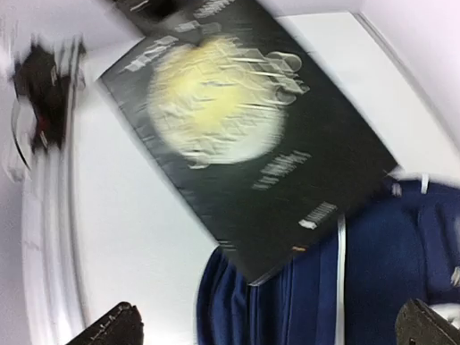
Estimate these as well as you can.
Prompt: For the moon-printed cover at pixel <267, 151>, what's the left/right correction for the gripper? No need to be exact.
Response: left: 5 mm

Prompt: Is the gripper going to be short of the moon-printed cover at pixel <267, 151> even after moving 200 mm in the direction it points? (Y/N)
Response: N

